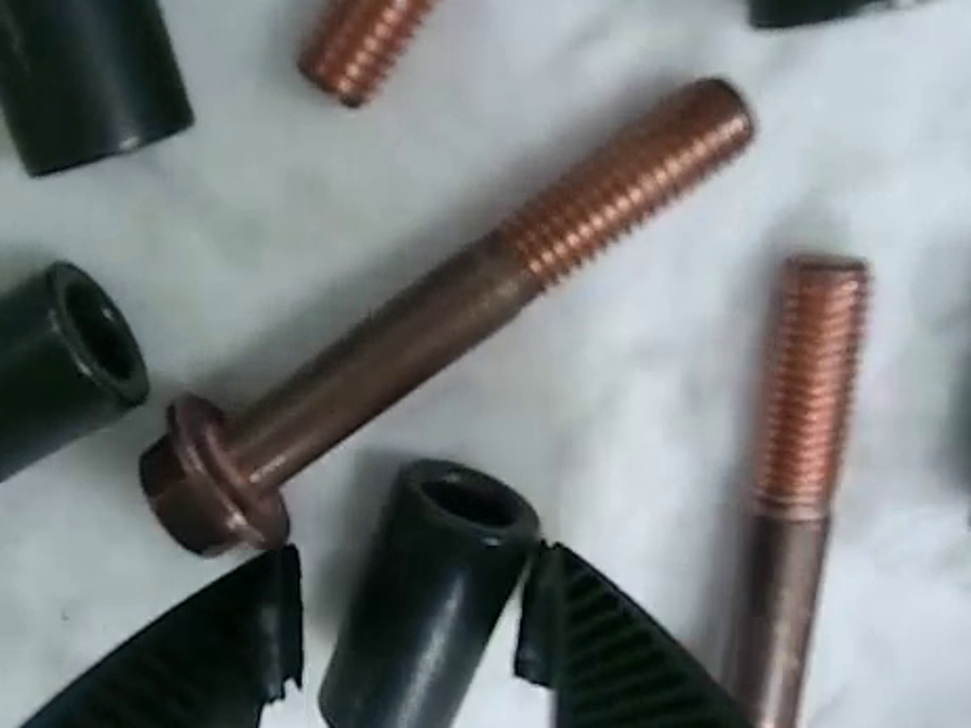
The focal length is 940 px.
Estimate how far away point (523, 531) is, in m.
0.109
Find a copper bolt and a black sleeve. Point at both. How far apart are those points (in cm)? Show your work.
Copper bolt: at (456, 313), depth ≈ 9.9 cm
Black sleeve: at (426, 575), depth ≈ 10.8 cm
Offset in the image plane ≈ 2.9 cm
Depth offset = 10.8 − 9.9 = 0.9 cm
Distance = √(offset in the image plane² + depth offset²) = √(2.9² + 0.9²) = 3.0 cm
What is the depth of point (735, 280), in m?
0.106
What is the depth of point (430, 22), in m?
0.097
